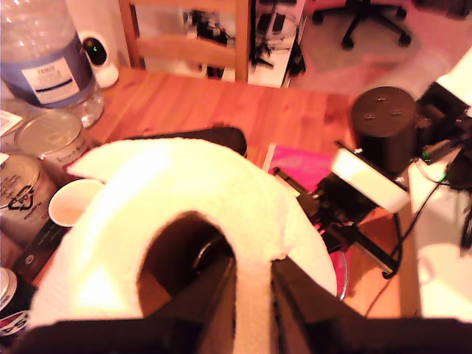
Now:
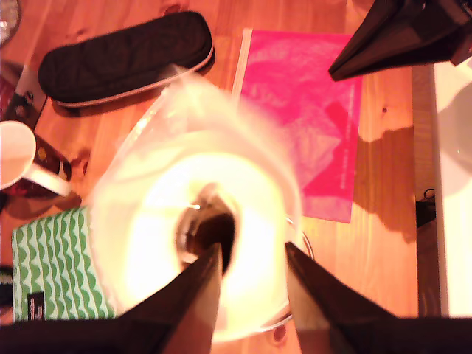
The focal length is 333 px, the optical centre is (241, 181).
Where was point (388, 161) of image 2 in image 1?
hidden
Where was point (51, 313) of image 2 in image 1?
hidden
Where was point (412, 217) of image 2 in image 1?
[396, 297]
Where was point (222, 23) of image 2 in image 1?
[254, 138]
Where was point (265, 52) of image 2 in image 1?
[284, 161]
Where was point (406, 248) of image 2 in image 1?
hidden
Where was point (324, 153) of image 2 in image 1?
hidden
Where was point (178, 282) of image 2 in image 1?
on the gripper
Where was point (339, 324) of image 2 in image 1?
on the gripper
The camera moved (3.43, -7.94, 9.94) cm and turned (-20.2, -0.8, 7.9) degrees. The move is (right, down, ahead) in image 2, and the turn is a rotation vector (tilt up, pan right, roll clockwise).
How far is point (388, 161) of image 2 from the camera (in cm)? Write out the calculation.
Same point in image 1: hidden, so can't triangulate
Depth by eye ≈ 40.3 cm
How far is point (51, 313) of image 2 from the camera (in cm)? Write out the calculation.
Same point in image 1: hidden, so can't triangulate
Depth by eye ≈ 37.3 cm
